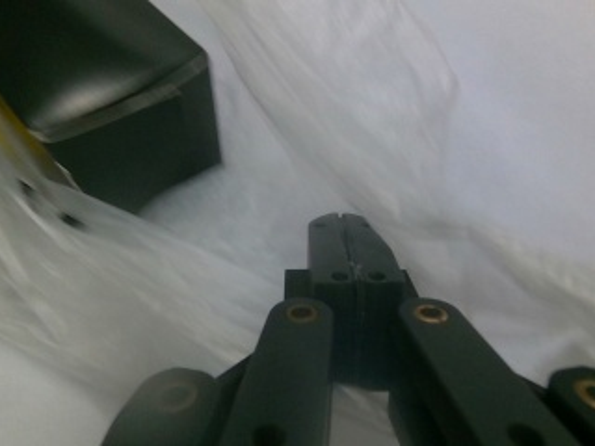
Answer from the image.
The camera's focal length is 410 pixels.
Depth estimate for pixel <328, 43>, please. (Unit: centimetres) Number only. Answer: 19.8
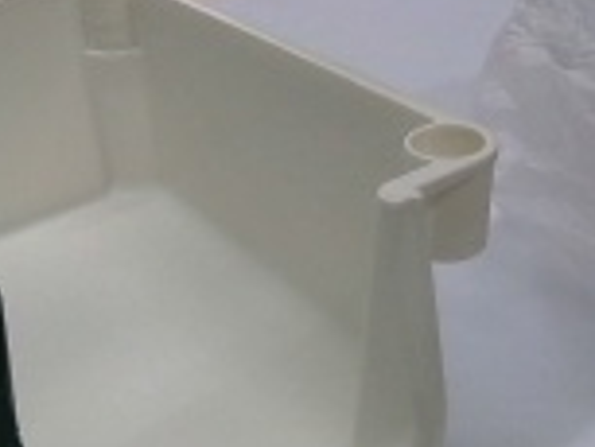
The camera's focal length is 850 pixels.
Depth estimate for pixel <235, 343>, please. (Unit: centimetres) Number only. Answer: 24.9
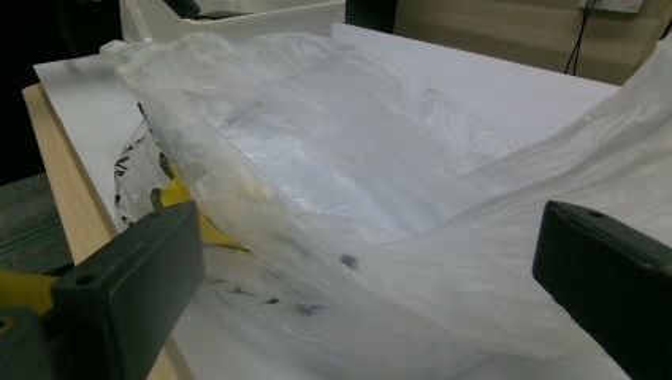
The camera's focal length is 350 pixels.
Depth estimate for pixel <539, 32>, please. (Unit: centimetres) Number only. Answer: 133.6
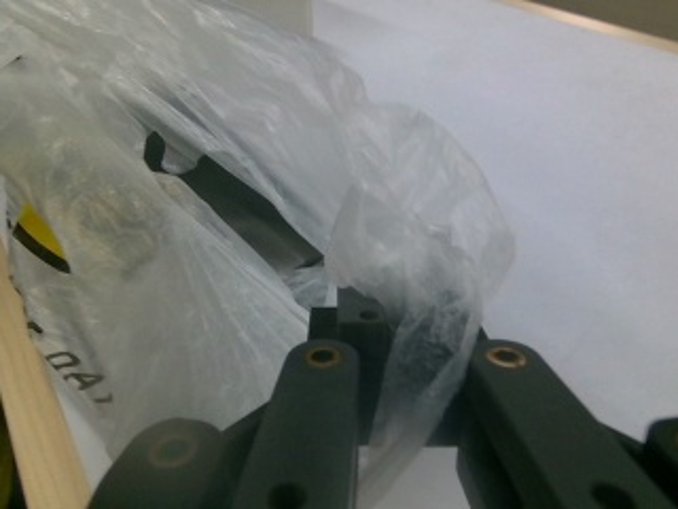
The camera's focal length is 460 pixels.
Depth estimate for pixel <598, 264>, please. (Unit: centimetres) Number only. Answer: 24.3
